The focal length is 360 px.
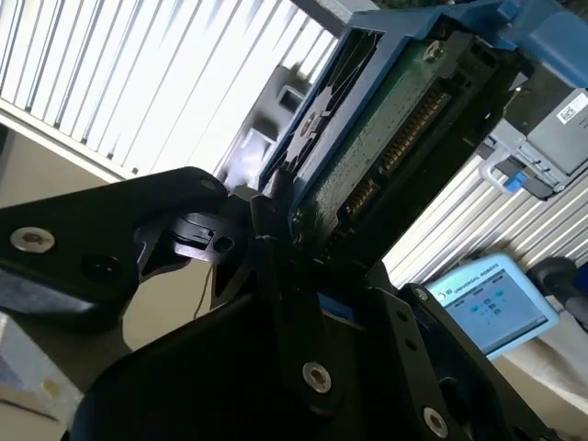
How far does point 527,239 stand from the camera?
59.3 centimetres

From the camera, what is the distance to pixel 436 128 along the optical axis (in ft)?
0.293

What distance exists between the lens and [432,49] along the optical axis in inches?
3.72

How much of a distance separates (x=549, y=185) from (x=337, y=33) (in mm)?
295

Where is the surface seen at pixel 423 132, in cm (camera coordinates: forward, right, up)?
(9.1, 3.2, 2.3)

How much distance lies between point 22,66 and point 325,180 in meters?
0.557

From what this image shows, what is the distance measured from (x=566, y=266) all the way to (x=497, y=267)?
141mm

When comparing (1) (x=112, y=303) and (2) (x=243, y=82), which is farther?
(2) (x=243, y=82)

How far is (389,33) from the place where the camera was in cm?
12.0

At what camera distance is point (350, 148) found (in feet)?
0.372

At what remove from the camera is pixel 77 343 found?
6.0cm

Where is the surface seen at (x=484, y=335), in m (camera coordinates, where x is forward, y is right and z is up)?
(0.651, 0.344, -0.203)

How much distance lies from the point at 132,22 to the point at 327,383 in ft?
1.715

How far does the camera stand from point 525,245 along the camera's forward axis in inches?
23.58

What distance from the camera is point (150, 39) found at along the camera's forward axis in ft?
1.513

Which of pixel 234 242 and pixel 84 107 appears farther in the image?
pixel 84 107

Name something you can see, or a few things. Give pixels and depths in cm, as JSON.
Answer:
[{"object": "disk", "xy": [386, 138], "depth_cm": 9.7}, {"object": "green circuit board", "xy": [367, 161], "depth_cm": 10.0}]
